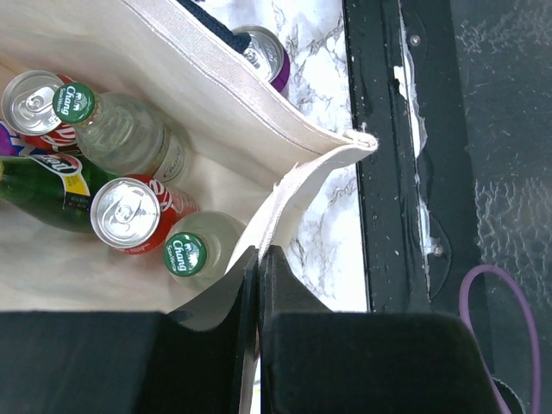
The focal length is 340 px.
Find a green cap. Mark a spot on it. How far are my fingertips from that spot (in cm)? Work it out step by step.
Where the fingertips would meet: pixel (262, 253), depth ≈ 14.9 cm
Green cap: pixel (73, 101), depth ≈ 21.0 cm
Ahead = object depth - fingertip depth = 21.0 - 14.9 = 6.1 cm
Right of the fingertips ≈ -12.2 cm
Down from the fingertips ≈ -8.8 cm
Distance = √(ahead² + right² + down²) = √(6.1² + (-12.2)² + (-8.8)²) = 16.2 cm
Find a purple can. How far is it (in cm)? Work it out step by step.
Pixel: (265, 52)
Edge pixels: (244, 26), (288, 81)
Apparent size = √((288 - 244)² + (81 - 26)²) = 70 px
True size ≈ 5.7 cm
Depth = focal length × true size / apparent size = 340 × 5.7 / 70 = 27.7 cm
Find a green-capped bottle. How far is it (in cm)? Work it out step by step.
Pixel: (54, 187)
Edge pixels: (36, 217), (62, 154)
Apparent size = √((62 - 36)² + (217 - 154)²) = 68 px
True size ≈ 5.2 cm
Depth = focal length × true size / apparent size = 340 × 5.2 / 68 = 26.0 cm
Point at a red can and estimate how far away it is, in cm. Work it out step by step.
Pixel: (134, 210)
Edge pixels: (104, 241), (165, 184)
Apparent size = √((165 - 104)² + (241 - 184)²) = 83 px
True size ≈ 6.3 cm
Depth = focal length × true size / apparent size = 340 × 6.3 / 83 = 25.8 cm
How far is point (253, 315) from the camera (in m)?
0.086
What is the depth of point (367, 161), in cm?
37.9
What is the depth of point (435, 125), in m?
0.379
